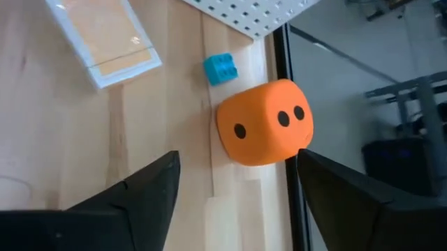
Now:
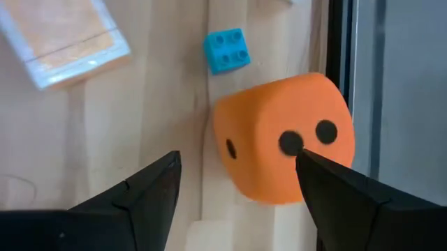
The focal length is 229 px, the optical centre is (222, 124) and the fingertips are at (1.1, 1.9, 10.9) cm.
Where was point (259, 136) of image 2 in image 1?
[266, 114]
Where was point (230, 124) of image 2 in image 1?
[239, 112]
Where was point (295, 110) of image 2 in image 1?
[282, 99]
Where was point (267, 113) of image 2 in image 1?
[268, 100]
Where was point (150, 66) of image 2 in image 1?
[168, 78]
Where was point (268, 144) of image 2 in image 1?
[272, 119]
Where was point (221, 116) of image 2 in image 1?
[228, 110]
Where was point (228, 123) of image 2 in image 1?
[236, 112]
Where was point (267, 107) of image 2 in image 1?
[268, 96]
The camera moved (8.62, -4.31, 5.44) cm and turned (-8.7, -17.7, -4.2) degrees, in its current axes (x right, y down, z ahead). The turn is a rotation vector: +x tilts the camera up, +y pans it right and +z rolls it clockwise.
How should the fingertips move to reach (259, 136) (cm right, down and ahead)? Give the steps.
Same point in image 1: (266, 114)
Lens distortion: small
Corrected for the turn = (266, 114) rotated by (8.7, 17.7, 4.2) degrees = (351, 82)
Disparity in x = 351 - 259 = 92 px
Pixels from centre = 351 - 222 = 129 px
Depth = (focal length * move right - pixels from centre * move ahead) / disparity = (229 * 8.62 - 129 * 5.44) / 92 = (1973.98 - 701.76) / 92 = 1272.22 / 92 = 13.8 cm
Right of the camera = (x - centre x) * depth / focal length = (259 - 222) * 13.8 / 229 = 2.2 cm
Down from the camera = (y - centre y) * depth / focal length = (136 - 124) * 13.8 / 229 = 0.7 cm
From the fingertips = (right, down, depth) - fingertips = (2.2, 0.7, 13.8) - (1.1, 1.9, 10.9) = (1.1, -1.2, 2.9) cm
Would the fingertips close on that exact spot? no
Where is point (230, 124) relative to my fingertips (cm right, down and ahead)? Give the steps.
Same point in image 1: (239, 112)
Lens distortion: small
Corrected for the turn = (239, 112) rotated by (8.7, 17.7, 4.2) degrees = (318, 78)
Disparity in x = 318 - 230 = 88 px
Pixels from centre = 318 - 222 = 96 px
Depth = (focal length * move right - pixels from centre * move ahead) / disparity = (229 * 8.62 - 96 * 5.44) / 88 = (1973.98 - 522.24) / 88 = 1451.74 / 88 = 16.5 cm
Right of the camera = (x - centre x) * depth / focal length = (230 - 222) * 16.5 / 229 = 0.6 cm
Down from the camera = (y - centre y) * depth / focal length = (124 - 124) * 16.5 / 229 = 0.0 cm
From the fingertips = (right, down, depth) - fingertips = (0.6, 0.0, 16.5) - (1.1, 1.9, 10.9) = (-0.5, -1.9, 5.6) cm
Would the fingertips close on that exact spot? no
